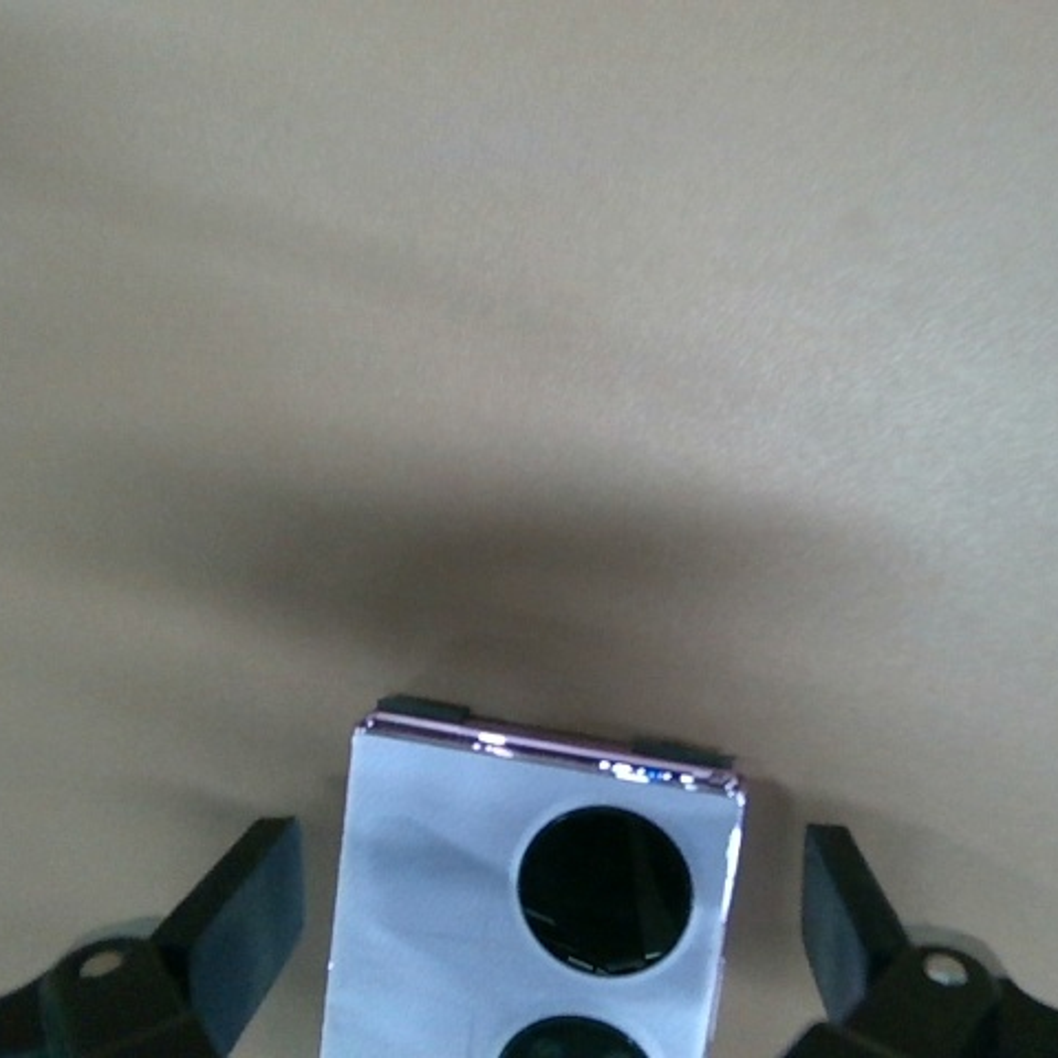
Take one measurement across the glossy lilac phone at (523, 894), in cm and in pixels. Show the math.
True span ≈ 7.0 cm
Edge pixels: (340, 875), (726, 916)
Span in the image = √((726 - 340)² + (916 - 875)²) = 388 px
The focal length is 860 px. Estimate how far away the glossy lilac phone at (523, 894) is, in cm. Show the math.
Depth = focal length · true span / span in the image = 860 · 7.0 / 388 = 15.5 cm
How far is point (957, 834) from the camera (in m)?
0.165
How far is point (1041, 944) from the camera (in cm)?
16.4
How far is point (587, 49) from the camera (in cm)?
16.5
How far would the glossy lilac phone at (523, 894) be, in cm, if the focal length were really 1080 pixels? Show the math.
Depth = focal length · true span / span in the image = 1080 · 7.0 / 388 = 19.5 cm
